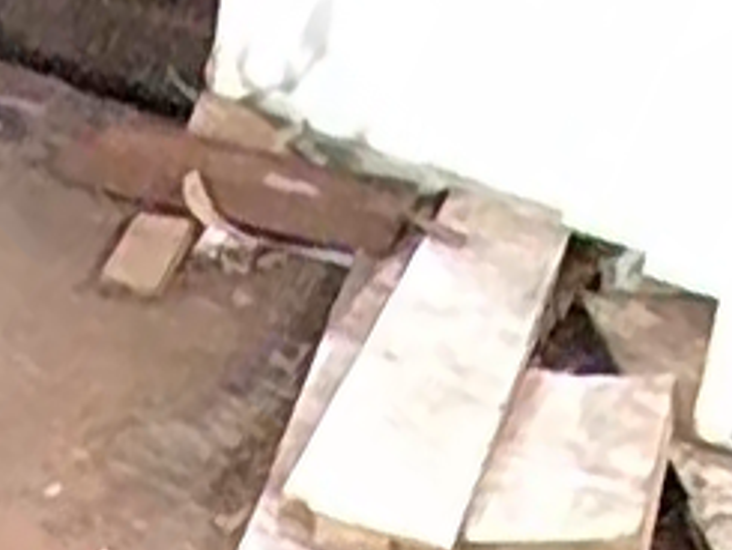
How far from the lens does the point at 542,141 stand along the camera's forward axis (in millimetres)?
1208

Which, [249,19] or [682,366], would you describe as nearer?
[682,366]

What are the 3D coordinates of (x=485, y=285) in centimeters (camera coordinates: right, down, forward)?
(7.7, 0.7, 111.9)

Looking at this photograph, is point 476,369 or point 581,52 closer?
point 476,369

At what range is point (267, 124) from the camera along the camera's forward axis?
1335 millimetres

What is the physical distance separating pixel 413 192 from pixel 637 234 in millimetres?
161

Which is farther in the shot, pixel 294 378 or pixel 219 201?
pixel 219 201

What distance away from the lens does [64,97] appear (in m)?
1.369

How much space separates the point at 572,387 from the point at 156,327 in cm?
26.8

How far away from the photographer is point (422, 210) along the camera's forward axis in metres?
1.201

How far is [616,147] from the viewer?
1128 millimetres

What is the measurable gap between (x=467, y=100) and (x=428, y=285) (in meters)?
0.210

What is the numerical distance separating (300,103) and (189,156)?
0.189m

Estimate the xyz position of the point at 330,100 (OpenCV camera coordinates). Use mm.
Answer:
(-29, -140, 1382)

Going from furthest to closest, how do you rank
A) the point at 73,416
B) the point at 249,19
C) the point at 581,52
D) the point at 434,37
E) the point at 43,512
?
the point at 249,19
the point at 434,37
the point at 581,52
the point at 73,416
the point at 43,512

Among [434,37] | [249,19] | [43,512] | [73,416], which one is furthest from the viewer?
[249,19]

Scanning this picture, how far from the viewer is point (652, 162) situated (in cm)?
109.7

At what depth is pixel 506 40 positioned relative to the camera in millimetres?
1202

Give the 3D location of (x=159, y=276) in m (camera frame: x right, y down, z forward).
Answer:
(-0.137, 0.001, 1.145)

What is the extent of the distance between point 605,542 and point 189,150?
51.3cm

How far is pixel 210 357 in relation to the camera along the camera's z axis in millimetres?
1080

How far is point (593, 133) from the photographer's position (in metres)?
1.146

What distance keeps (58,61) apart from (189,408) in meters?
0.565
